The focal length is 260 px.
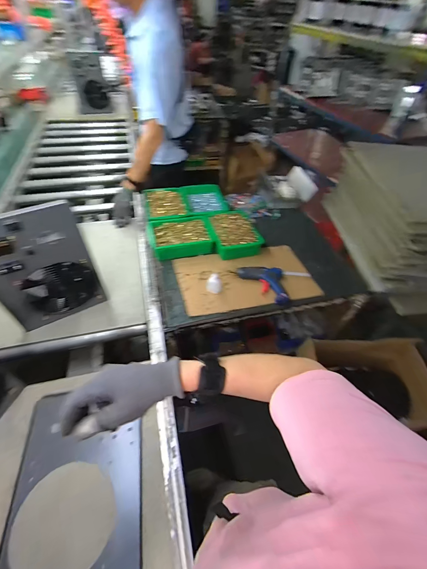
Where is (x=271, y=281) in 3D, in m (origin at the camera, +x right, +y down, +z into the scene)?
(0.213, -0.013, 0.951)

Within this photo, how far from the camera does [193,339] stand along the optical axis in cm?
124.5

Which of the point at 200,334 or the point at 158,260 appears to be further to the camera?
the point at 200,334

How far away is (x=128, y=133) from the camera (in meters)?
2.044

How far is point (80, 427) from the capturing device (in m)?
0.301

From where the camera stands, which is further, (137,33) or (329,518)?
(137,33)

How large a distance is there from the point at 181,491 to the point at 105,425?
409 mm

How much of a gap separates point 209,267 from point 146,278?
0.250 m

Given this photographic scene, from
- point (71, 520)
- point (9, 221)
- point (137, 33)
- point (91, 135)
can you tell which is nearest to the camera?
point (71, 520)

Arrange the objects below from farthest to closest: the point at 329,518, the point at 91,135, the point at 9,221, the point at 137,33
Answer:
the point at 91,135 → the point at 137,33 → the point at 9,221 → the point at 329,518

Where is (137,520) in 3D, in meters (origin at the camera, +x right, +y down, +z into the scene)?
(-0.157, 0.489, 0.540)

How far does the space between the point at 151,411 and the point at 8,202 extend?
4.235 ft

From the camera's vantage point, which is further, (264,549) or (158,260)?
(158,260)

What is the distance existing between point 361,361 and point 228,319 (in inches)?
30.48

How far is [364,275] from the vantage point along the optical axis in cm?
104.9

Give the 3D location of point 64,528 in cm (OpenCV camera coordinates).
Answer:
(-28.7, 46.9, 50.3)

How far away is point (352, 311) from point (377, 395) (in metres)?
0.430

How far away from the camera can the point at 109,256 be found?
106.9cm

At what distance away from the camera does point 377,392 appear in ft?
4.016

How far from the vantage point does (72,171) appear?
185.7cm

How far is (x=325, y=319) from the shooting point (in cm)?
128.3

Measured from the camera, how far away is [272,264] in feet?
3.566

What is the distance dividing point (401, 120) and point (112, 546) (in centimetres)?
251.2
